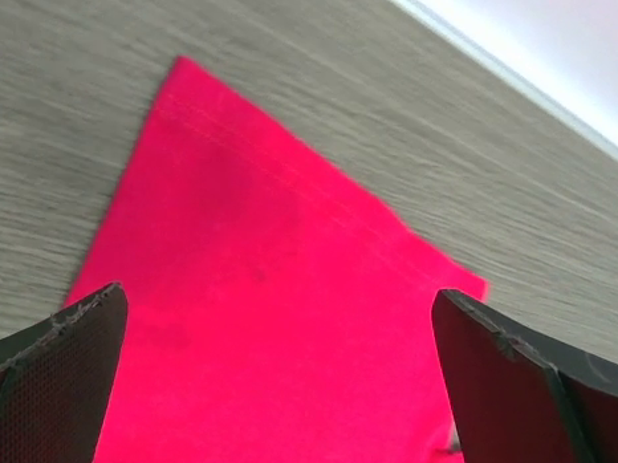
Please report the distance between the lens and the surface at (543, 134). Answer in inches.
Approx. 11.7 in
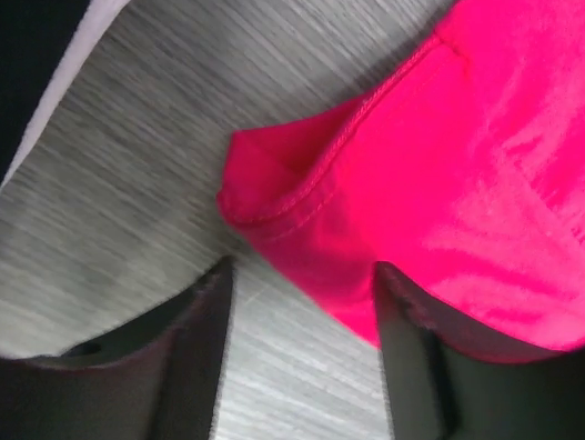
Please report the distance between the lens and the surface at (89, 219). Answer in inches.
Approx. 5.4 in
